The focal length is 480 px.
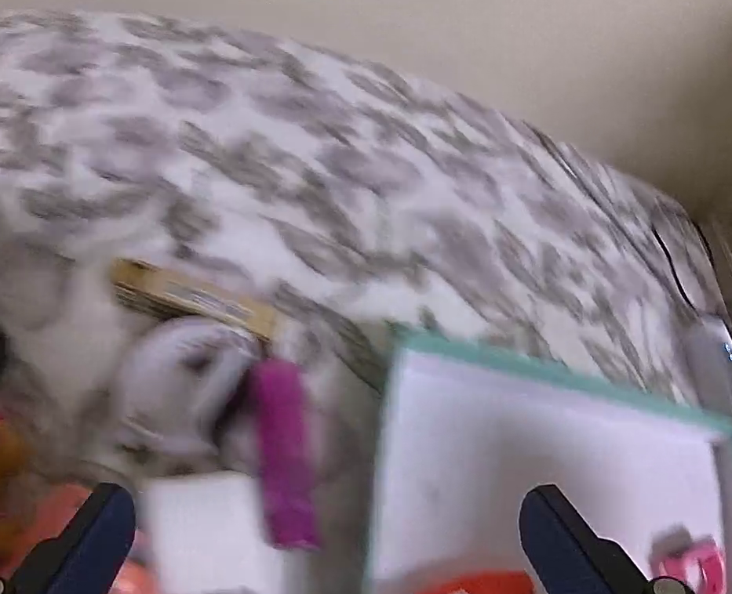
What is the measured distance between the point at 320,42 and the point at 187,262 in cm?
29.3

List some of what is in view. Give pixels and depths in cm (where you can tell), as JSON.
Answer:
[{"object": "white block", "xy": [209, 536], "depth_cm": 14.4}, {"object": "purple bar", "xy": [283, 451], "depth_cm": 18.7}, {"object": "white watch", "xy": [186, 381]}]

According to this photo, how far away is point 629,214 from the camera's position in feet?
1.393

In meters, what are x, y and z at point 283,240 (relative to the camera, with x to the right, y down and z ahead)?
(-0.044, -0.031, 0.256)

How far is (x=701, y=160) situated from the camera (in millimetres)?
485

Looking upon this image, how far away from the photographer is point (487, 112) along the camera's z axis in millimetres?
427

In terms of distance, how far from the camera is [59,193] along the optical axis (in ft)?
0.749

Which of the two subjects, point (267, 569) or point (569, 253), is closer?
point (267, 569)

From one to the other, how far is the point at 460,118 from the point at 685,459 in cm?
32.5

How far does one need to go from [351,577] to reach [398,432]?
0.069 meters

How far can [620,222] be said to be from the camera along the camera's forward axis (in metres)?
0.403

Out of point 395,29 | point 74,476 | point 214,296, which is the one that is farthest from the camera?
point 395,29

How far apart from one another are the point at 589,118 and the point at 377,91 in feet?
0.827

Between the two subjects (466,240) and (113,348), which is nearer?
(113,348)

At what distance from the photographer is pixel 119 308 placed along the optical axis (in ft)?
0.676

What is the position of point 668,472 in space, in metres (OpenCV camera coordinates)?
(0.204, 0.108, 0.259)

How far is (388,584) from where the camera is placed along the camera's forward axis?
174 millimetres

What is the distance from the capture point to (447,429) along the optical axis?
223 millimetres
